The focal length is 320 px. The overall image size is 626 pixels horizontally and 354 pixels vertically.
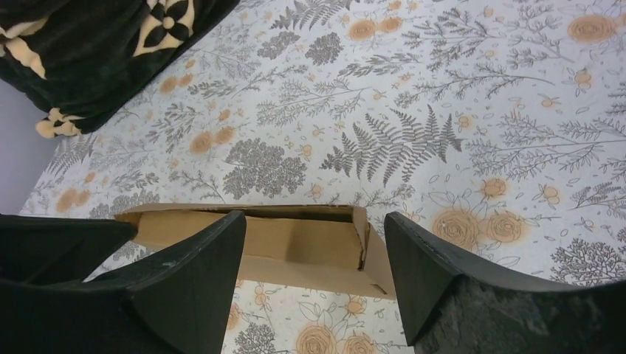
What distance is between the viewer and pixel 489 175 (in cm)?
31.0

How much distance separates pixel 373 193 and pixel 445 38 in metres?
0.223

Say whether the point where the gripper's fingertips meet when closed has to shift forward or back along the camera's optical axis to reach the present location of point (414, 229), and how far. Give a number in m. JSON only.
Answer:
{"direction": "back", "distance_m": 0.033}

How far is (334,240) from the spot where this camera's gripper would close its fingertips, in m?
0.051

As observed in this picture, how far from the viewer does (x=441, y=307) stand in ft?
0.276

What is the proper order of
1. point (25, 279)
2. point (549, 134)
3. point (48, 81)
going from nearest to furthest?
point (25, 279) → point (549, 134) → point (48, 81)

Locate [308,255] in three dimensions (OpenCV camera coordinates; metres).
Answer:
(-0.005, 0.047, 0.200)

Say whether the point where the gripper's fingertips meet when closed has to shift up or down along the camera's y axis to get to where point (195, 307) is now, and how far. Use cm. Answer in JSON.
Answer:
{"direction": "down", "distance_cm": 1.8}

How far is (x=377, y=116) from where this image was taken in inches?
15.19

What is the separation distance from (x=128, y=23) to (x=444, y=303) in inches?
25.04

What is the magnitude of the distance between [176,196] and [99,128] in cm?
29.0

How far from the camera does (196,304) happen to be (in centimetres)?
9.2

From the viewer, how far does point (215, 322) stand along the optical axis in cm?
10.8

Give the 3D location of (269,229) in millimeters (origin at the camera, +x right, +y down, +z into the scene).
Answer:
(-31, 33, 212)

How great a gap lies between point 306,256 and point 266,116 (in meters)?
0.296

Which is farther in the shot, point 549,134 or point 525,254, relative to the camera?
point 549,134

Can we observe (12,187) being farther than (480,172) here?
Yes

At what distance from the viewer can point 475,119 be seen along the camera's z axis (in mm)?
339

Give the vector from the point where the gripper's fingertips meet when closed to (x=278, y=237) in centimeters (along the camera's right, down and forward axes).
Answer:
(-2.4, 1.9, 5.9)

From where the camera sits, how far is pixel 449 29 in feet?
1.317

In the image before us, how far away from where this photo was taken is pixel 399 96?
15.22 inches

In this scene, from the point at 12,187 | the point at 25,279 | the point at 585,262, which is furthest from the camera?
the point at 12,187

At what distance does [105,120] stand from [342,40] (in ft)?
1.535

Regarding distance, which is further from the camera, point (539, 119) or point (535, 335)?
point (539, 119)

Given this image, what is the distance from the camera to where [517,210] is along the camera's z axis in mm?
288

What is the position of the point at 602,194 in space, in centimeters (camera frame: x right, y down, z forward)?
(24.5, 1.2, 26.9)

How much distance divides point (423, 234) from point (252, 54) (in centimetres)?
49.3
